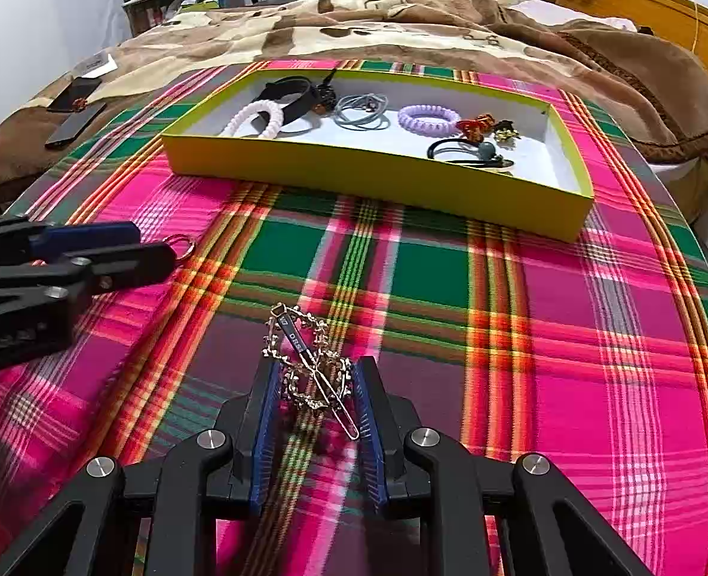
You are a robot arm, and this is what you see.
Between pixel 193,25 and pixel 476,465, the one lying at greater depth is pixel 193,25.
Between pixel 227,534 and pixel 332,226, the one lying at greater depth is pixel 332,226.
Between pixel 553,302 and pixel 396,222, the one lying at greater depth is pixel 396,222.
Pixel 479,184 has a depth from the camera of 18.3 centimetres.
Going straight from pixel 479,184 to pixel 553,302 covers 7.2 centimetres.
